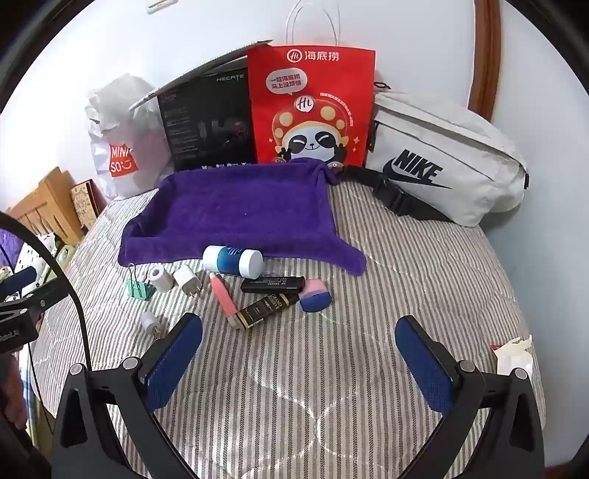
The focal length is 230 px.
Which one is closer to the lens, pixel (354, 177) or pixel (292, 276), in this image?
Between pixel (354, 177) and pixel (292, 276), the one closer to the camera is pixel (292, 276).
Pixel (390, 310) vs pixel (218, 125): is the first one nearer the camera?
Yes
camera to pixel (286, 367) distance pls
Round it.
The range from the camera to pixel (286, 367) is 21 cm.
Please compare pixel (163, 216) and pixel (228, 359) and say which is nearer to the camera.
Pixel (163, 216) and pixel (228, 359) differ in depth, and the closer of them is pixel (228, 359).
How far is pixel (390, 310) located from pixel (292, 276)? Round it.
The actual distance between pixel (390, 310) and pixel (292, 276) is close to 13 cm.
